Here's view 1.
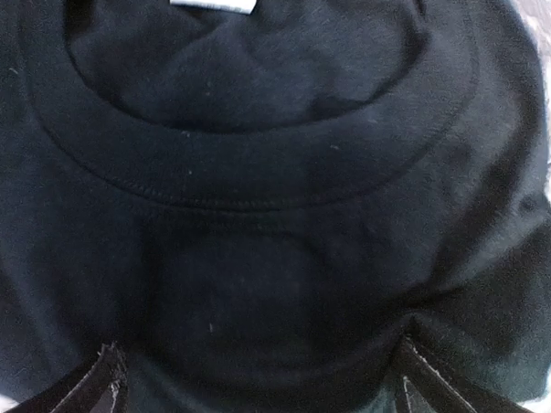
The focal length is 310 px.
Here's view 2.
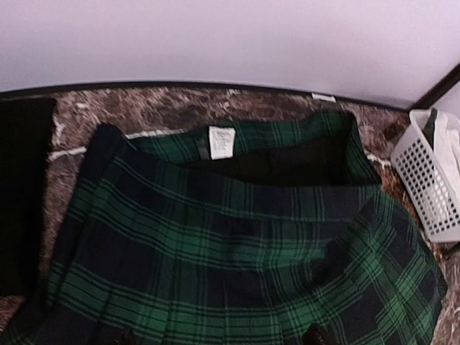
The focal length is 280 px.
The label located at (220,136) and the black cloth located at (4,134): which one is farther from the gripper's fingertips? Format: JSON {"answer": "black cloth"}
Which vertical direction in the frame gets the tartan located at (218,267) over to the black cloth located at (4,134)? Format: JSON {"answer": "up"}
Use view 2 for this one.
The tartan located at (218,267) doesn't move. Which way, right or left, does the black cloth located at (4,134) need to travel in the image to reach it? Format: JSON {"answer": "right"}
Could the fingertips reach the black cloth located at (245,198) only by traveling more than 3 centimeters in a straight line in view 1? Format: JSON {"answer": true}
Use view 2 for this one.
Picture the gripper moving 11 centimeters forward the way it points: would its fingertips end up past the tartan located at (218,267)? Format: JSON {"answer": false}
